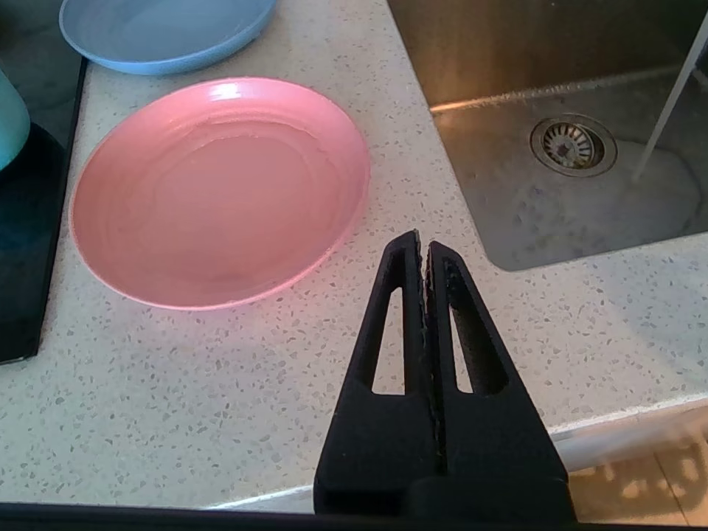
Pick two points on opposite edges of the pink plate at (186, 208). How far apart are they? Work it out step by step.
Real size ~ 20.9 cm
Edges: (80, 254), (361, 134)
Size in pixels = sqrt((361 - 80)**2 + (254 - 134)**2) = 306 px
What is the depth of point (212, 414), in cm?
27.0
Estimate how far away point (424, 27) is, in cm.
60.8
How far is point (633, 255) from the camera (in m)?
0.313
